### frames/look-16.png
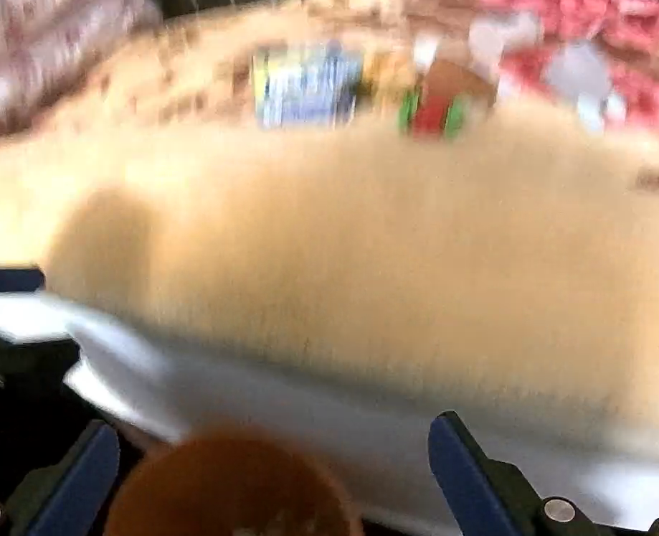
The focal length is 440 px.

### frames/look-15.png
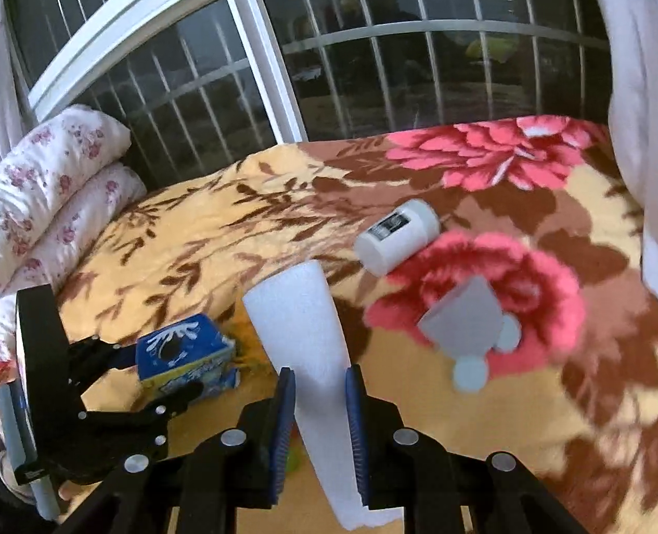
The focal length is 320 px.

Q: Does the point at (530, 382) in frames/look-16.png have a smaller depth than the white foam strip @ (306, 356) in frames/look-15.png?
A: No.
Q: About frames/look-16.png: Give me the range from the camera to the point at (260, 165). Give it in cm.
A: 25.7
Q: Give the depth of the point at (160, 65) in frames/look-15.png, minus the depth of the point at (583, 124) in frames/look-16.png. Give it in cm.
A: 32.8
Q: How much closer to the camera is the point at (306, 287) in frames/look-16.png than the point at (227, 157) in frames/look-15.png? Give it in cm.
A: 60.7
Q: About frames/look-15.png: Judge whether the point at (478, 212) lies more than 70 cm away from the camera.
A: No.
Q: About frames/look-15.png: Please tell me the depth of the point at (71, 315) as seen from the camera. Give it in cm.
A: 41.9
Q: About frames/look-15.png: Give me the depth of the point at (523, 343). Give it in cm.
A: 21.9
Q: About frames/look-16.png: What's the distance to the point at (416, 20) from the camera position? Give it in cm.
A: 52.3
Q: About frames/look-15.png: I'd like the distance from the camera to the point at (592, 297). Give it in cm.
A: 22.3
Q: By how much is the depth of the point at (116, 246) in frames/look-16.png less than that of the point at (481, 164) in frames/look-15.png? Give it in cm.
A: 16.8
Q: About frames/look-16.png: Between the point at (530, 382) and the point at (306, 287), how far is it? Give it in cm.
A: 10.4
